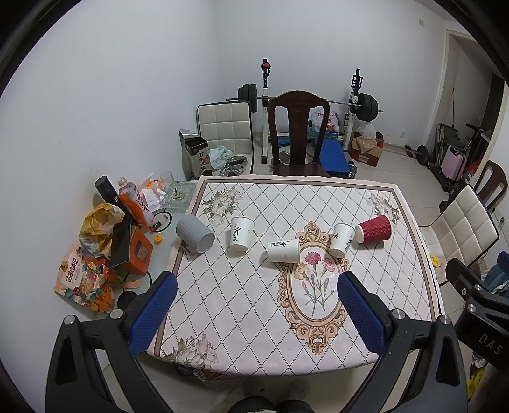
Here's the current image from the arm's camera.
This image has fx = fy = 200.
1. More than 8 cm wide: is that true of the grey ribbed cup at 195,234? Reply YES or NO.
YES
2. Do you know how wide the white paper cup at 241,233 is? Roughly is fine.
7 cm
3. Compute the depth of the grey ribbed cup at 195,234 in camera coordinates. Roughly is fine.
55 cm
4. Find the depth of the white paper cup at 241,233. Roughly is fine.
57 cm
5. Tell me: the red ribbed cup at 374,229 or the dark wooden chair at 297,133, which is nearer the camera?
The red ribbed cup
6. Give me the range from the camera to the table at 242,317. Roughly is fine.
46 cm
